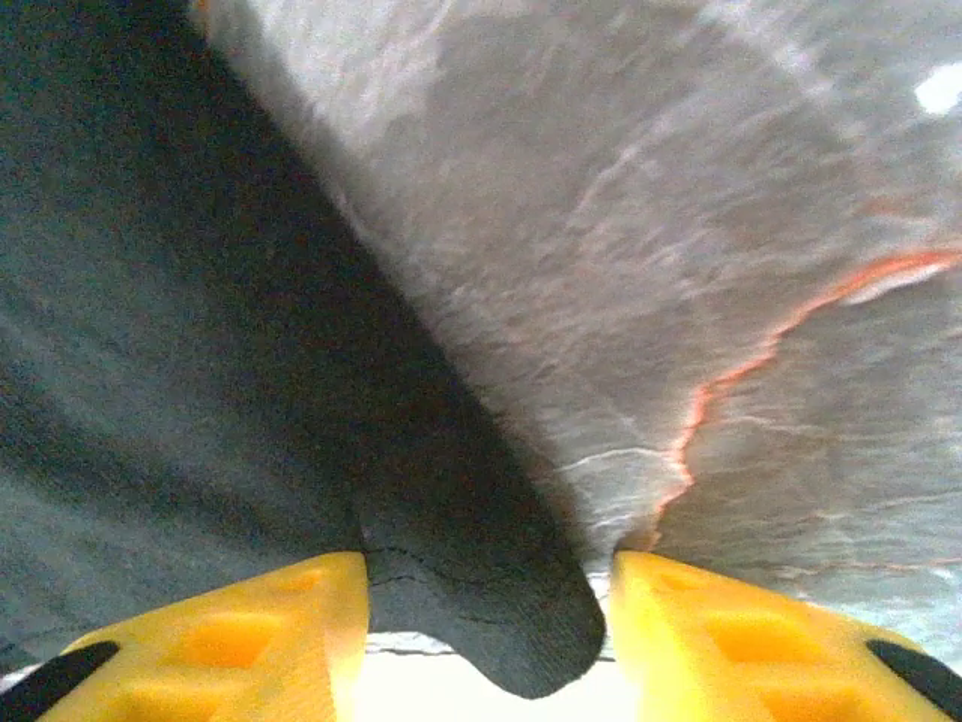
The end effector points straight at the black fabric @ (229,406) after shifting 3.4 centimeters left and 3.4 centimeters up.
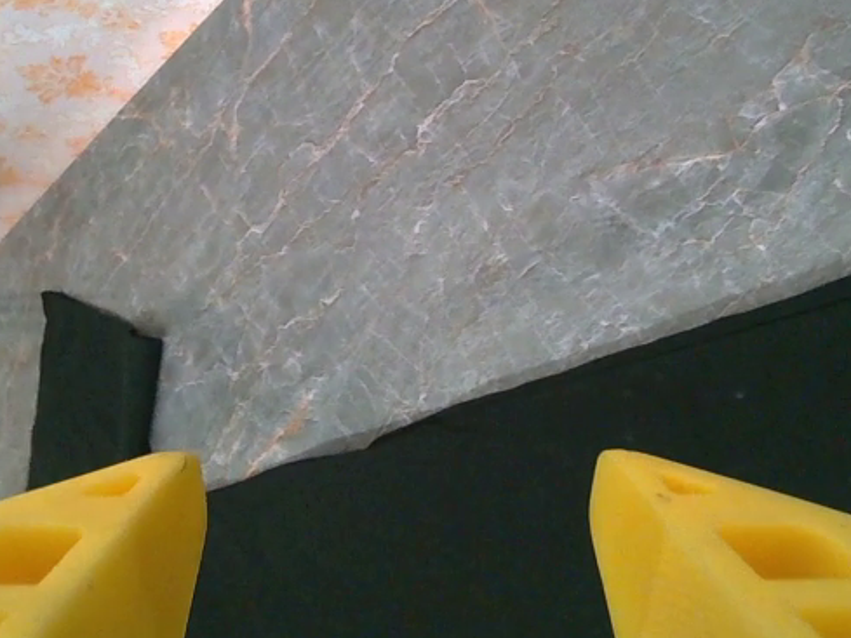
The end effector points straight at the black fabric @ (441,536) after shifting 1.8 centimeters right and 15.9 centimeters down.
